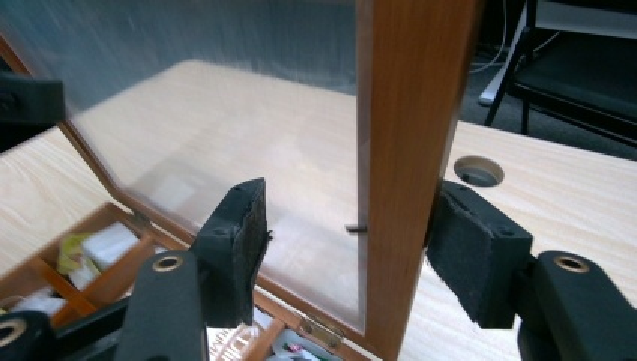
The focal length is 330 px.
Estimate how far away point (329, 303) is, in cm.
16.5
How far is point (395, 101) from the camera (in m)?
0.061
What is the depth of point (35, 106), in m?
0.163
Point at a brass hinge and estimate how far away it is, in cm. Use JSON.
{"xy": [319, 330], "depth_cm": 18.5}
